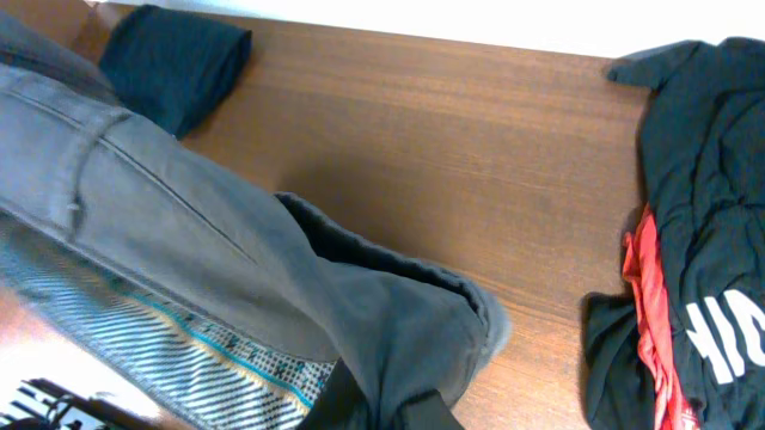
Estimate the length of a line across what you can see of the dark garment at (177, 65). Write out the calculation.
True size ≈ 25.6 cm
Edges: (114, 32), (228, 92)
Size in pixels = sqrt((228 - 114)^2 + (92 - 32)^2) = 129 px
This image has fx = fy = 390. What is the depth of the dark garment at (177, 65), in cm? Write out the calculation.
Distance from the camera = focal length * true size / size in pixels = 390 * 25.6 / 129 = 77.4 cm
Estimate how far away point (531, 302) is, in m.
0.505
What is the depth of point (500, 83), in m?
0.625
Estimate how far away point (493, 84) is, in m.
0.627
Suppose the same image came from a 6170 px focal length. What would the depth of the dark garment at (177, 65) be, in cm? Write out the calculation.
Distance from the camera = focal length * true size / size in pixels = 6170 * 25.6 / 129 = 1224.4 cm
